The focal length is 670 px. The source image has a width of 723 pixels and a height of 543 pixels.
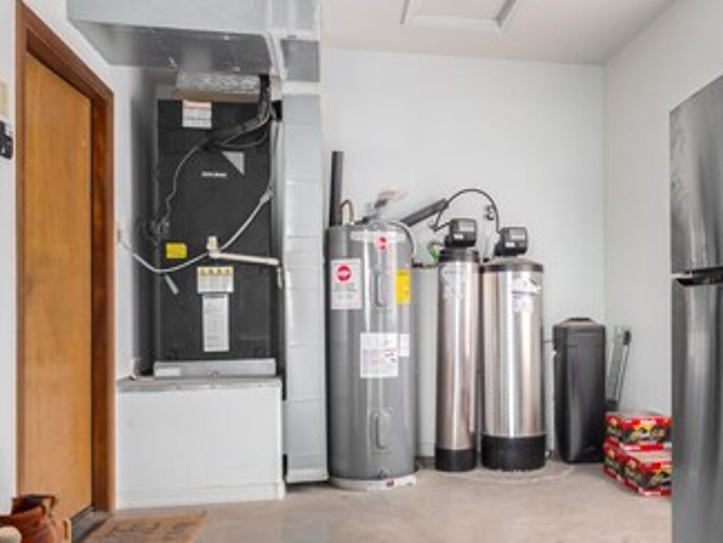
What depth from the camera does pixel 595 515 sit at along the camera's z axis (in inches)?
122

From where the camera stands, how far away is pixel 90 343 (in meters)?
3.42

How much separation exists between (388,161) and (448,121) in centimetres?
50

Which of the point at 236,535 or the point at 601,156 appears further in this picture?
the point at 601,156

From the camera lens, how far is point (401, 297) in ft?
12.6

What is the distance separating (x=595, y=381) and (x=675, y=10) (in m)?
2.26

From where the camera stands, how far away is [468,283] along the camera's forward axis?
159 inches

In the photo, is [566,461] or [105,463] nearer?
[105,463]

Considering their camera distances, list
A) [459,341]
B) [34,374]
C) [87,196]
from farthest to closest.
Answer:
[459,341]
[87,196]
[34,374]

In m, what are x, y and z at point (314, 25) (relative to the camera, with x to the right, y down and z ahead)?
(-0.19, -1.11, 3.01)

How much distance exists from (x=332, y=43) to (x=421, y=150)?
2.95ft

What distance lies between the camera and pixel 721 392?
1.77 metres

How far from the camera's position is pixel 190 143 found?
382 cm

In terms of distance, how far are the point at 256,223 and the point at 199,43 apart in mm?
1038

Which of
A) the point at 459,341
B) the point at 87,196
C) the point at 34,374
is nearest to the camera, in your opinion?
the point at 34,374

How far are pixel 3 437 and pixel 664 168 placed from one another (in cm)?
334

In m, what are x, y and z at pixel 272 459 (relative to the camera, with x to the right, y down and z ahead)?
(-0.43, 0.97, 3.58)

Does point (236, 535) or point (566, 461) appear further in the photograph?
point (566, 461)

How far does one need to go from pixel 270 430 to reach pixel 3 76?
2.04 meters

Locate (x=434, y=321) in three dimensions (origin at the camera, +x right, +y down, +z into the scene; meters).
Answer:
(0.52, 0.33, 4.47)

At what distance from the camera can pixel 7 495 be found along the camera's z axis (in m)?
2.40

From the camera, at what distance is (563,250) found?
453 centimetres

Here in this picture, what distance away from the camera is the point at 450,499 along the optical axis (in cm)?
347
